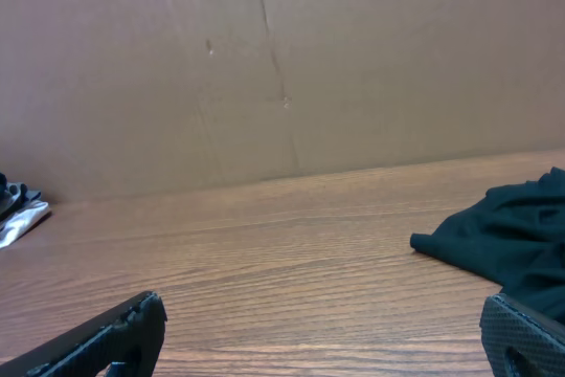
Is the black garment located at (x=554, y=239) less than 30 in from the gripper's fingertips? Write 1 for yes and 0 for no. 1
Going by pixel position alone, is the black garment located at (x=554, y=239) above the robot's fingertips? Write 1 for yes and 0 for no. 1
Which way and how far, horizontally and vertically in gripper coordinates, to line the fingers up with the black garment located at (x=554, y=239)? right by 9.3 in and down by 4.8 in
